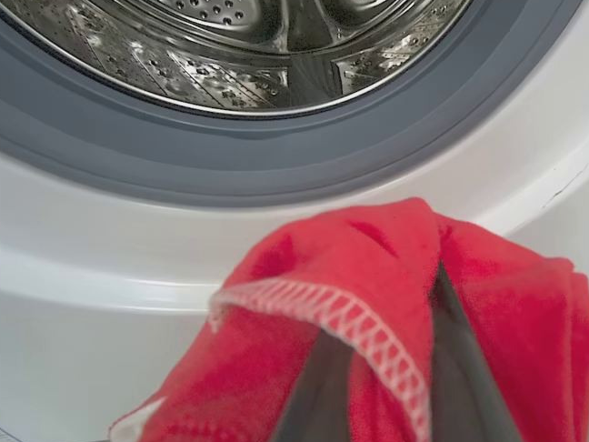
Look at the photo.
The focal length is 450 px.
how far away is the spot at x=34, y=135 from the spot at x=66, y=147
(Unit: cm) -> Roughly 1.3 centimeters
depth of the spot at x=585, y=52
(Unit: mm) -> Roughly 185 millimeters
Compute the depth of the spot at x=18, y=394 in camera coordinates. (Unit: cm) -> Roughly 36.6 centimeters
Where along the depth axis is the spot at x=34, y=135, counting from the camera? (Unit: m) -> Roughly 0.217 meters
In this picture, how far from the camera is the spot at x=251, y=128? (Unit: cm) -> Roughly 26.8 centimeters
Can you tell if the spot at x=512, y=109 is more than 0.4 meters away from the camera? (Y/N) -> N
